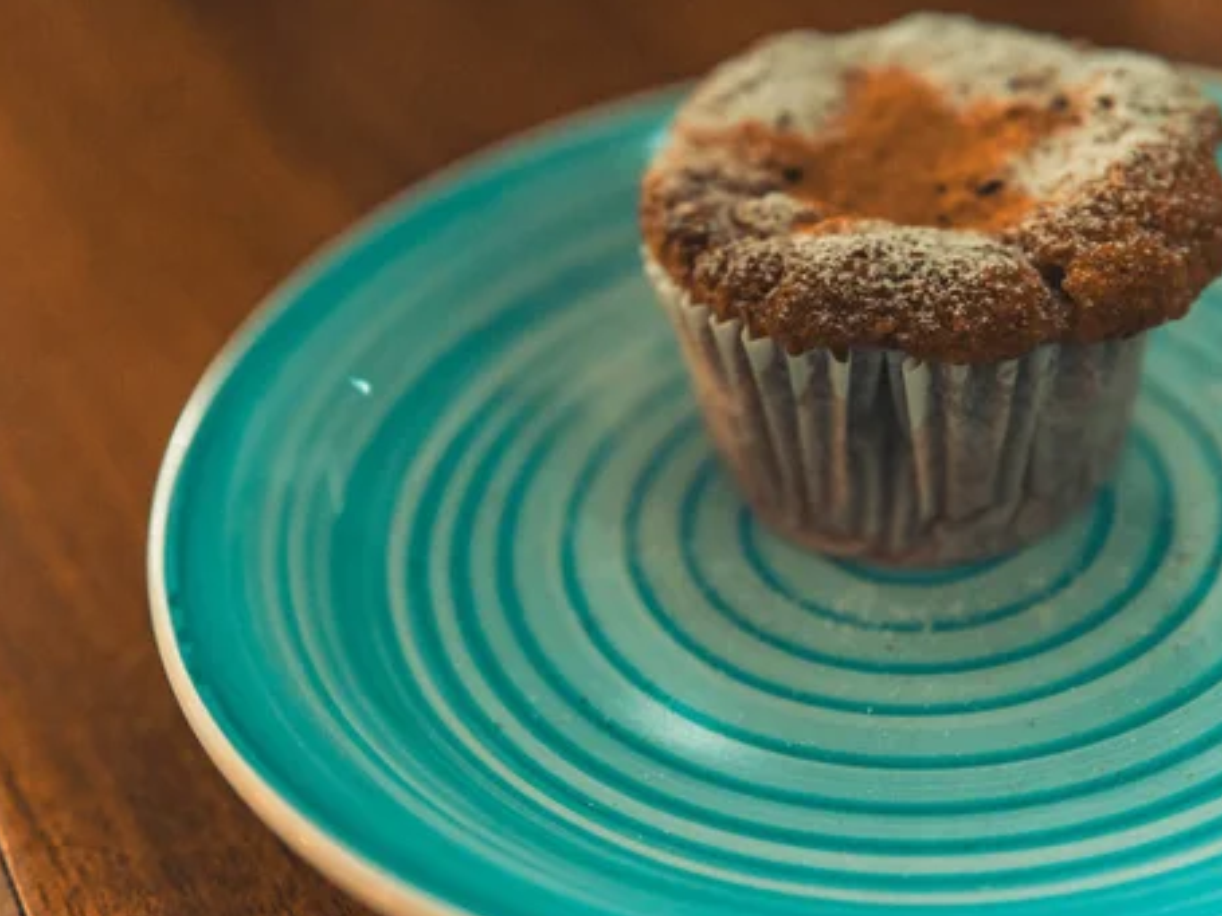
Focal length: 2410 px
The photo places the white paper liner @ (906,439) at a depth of 304 mm.
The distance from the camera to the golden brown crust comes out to 304 mm.
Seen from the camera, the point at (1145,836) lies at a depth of 264 mm.
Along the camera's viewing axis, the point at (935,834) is 270 mm out.
